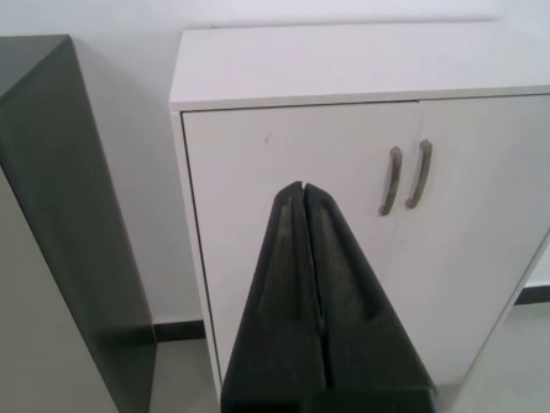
Input: For the log: distance between the point at (199,382) and the point at (209,361)? (Unit: centimeters)
Output: 5.4
Input: For the log: distance between the point at (110,233) and the point at (381,158)? (Unit: centimeters)
Output: 50.9
Input: For the log: distance between the point at (450,275) and the point at (9,94)? (Unit: centimeters)
Output: 63.8
Input: Work out how far the point at (381,158) is from the camera's viewpoint. (Unit: centimeters)
Output: 47.0
